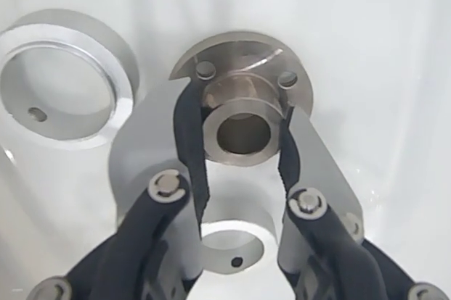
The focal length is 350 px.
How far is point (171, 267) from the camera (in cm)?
8.8
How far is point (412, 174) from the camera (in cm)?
16.7
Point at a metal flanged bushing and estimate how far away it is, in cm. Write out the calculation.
Position in the image: (251, 77)
Edge pixels: (205, 114), (304, 68)
Size in pixels = sqrt((304 - 205)^2 + (114 - 68)^2) = 109 px
Physical size ≈ 4.0 cm
Depth = focal length * physical size / size in pixels = 350 * 4.0 / 109 = 12.8 cm
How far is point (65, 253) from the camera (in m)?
0.182
